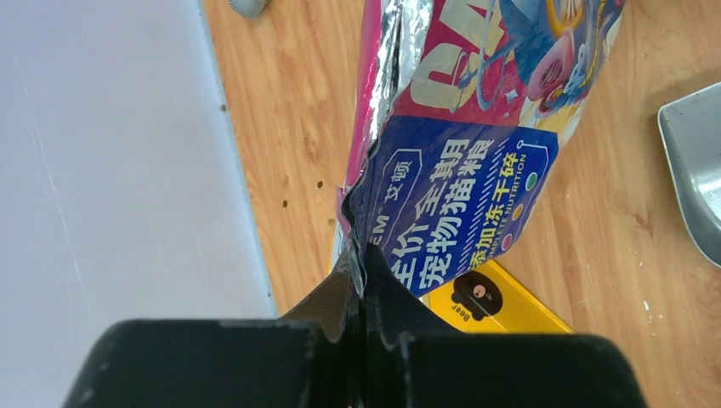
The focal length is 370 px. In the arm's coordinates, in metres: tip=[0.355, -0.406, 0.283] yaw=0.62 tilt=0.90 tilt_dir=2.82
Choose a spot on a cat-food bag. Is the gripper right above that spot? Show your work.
Cat-food bag: at (467, 116)
Going straight down, the gripper lands at: (523, 183)
Error right in the image ≈ 0.031 m (measured in the arm's xy plane; from this camera angle, the point appears left of the landing spot)
Error up in the image ≈ 0.054 m
Image right, in the arm's axes = (cos(yaw), sin(yaw)) = (cos(0.62), sin(0.62)) = (0.814, 0.581)
Image up, in the arm's axes = (-sin(yaw), cos(yaw)) = (-0.581, 0.814)
Move = error right × image right + error up × image up = 0.031 × (0.814, 0.581) + 0.054 × (-0.581, 0.814) = (-0.006, 0.062) m
Goal = tip + move = (0.355, -0.406) + (-0.006, 0.062) = (0.349, -0.344) m
Distance to move = √((-0.006)² + 0.062²) = 0.062 m
Lined up (within 0.02 m)? 0.062 ≥ 0.02, so no
